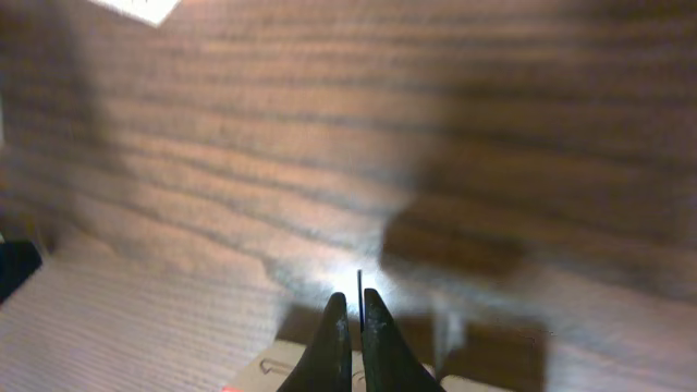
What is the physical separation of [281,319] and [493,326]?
74mm

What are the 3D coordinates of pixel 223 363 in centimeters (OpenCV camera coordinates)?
(-5.0, 6.9, 14.3)

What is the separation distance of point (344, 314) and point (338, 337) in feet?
0.037

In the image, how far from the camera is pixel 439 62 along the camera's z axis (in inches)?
4.09

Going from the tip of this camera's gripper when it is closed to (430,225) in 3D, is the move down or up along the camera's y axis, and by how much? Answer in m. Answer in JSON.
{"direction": "up", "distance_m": 0.025}

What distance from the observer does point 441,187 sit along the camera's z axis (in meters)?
0.107

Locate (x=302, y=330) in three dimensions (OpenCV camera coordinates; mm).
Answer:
(-16, 50, 129)

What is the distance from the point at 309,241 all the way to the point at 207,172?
0.164ft

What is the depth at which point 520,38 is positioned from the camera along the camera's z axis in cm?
9.6

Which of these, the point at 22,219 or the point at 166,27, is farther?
the point at 22,219

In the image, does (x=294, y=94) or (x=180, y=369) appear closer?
(x=294, y=94)

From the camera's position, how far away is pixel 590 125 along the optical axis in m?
0.092

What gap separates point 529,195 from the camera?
0.099 m

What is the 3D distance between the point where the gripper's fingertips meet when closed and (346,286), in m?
0.027

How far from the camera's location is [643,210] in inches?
3.54

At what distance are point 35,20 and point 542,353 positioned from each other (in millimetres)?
247

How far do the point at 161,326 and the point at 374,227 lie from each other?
0.108 m

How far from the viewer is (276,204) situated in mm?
128

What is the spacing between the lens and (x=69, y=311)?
175 mm

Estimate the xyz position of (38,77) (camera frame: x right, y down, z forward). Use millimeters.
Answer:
(-146, -56, 167)

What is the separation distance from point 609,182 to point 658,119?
0.060ft

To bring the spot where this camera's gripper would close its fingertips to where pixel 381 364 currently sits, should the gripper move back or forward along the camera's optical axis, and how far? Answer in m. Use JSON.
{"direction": "back", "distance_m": 0.035}

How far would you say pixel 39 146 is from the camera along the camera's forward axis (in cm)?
17.2

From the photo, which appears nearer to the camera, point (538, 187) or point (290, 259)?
point (538, 187)

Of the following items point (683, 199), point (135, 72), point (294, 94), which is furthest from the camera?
point (135, 72)

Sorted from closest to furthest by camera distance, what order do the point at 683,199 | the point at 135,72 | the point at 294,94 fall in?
1. the point at 683,199
2. the point at 294,94
3. the point at 135,72

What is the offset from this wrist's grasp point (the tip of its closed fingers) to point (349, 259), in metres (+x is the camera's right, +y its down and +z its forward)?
(0.002, -0.013, 0.025)
